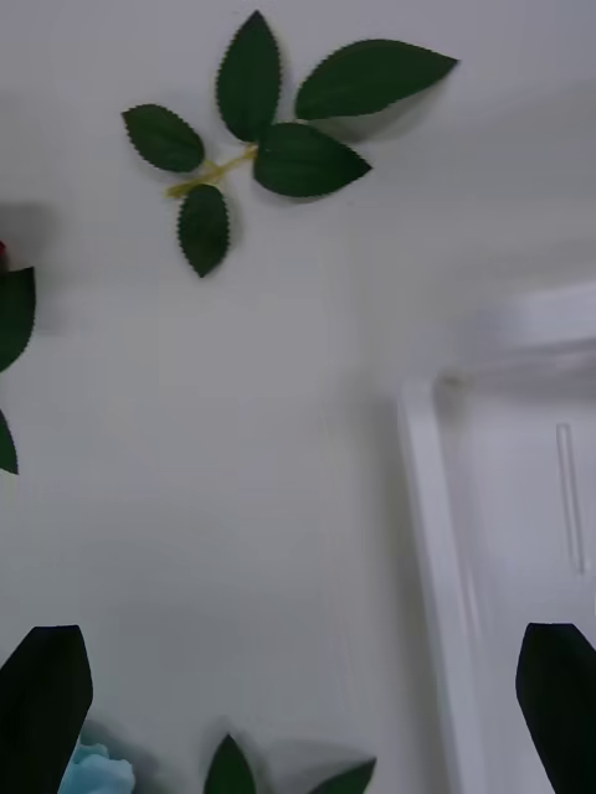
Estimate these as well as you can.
**Taking depth into account, what's the distance between the white slotted tray near [502, 469] and the serrated leaf near [359, 78]?**
20 centimeters

**Sanity check: how long is the serrated leaf near [359, 78] really?**
7 centimeters

**Check whether the serrated leaf near [359, 78] measures more than 7 centimeters from side to side.**
no

**Which has more distance from the camera: the blue flower near [86, 771] or the serrated leaf near [359, 78]?**
the blue flower

